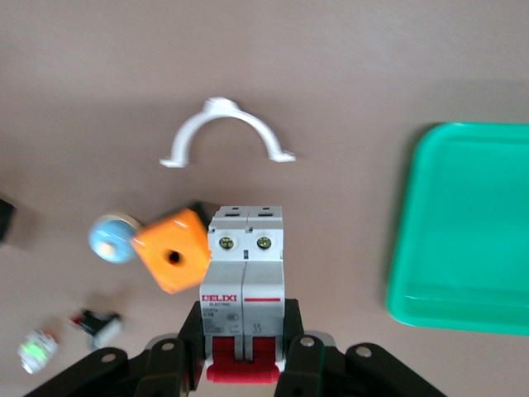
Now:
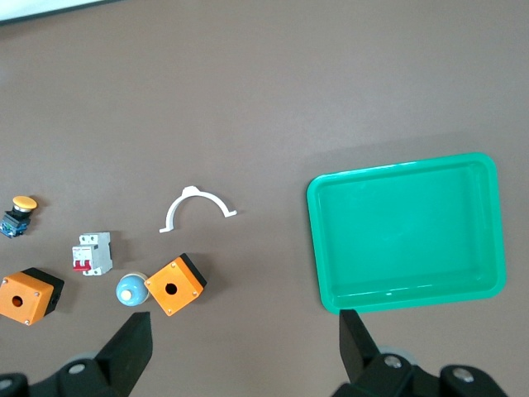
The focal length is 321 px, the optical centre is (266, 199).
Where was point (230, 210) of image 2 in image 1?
[281, 151]
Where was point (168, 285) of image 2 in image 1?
[170, 253]
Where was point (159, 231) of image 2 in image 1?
[161, 162]
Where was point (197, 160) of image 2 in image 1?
[239, 53]
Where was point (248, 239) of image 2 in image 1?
[300, 199]
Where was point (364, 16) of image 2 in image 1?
out of view
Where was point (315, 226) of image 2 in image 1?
[415, 202]
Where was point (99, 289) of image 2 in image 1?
[69, 228]
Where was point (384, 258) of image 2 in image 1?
[495, 262]
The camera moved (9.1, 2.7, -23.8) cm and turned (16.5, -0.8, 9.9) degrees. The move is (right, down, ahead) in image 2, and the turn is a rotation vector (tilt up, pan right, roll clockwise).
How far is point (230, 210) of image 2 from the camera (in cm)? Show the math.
In image 1: (281, 151)
Lens distortion: small
Corrected for the turn = (281, 151) rotated by (-16.5, 0.8, -9.9) degrees = (285, 241)
Disparity in x = 285 - 230 = 55 px
Pixels from centre = 285 - 266 = 19 px
Depth = (focal length * move right - pixels from centre * move ahead) / disparity = (321 * 9.1 - 19 * (-23.8)) / 55 = (2921.1 - (-452.2)) / 55 = 3373.3 / 55 = 61.3 cm
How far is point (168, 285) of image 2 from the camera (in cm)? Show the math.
In image 1: (170, 253)
Lens distortion: small
Corrected for the turn = (170, 253) rotated by (-16.5, 0.8, -9.9) degrees = (185, 373)
Disparity in y = 373 - 285 = 88 px
Pixels from centre = 373 - 199 = 174 px
Depth = (focal length * move down - pixels from centre * move ahead) / disparity = (321 * 2.7 - 174 * (-23.8)) / 88 = (866.7 - (-4141.2)) / 88 = 5007.9 / 88 = 56.9 cm
